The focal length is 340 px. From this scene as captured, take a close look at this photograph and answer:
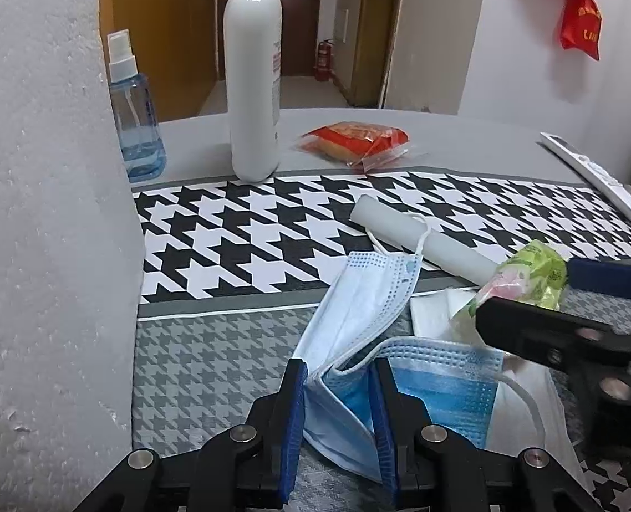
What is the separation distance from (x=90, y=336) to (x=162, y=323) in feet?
0.207

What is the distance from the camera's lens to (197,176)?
0.865ft

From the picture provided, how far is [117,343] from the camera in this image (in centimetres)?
12.1

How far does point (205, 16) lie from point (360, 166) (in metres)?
3.057

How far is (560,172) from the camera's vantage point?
1.081ft

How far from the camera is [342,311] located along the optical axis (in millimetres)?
152

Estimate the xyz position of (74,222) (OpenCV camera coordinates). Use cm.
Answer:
(-8.3, -1.3, 9.6)

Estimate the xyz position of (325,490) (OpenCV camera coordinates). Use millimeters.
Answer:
(3, 87, 105)

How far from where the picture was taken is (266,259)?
0.641 feet

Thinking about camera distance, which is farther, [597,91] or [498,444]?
[597,91]

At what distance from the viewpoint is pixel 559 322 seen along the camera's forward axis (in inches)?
3.56

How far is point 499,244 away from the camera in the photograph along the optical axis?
0.216m

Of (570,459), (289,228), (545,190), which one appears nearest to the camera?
(570,459)

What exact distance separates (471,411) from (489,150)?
31.8 centimetres

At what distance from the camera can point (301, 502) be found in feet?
0.333

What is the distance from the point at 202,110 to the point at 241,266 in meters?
2.753

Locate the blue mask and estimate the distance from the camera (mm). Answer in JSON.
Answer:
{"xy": [362, 305], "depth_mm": 153}

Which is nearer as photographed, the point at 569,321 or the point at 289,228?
the point at 569,321
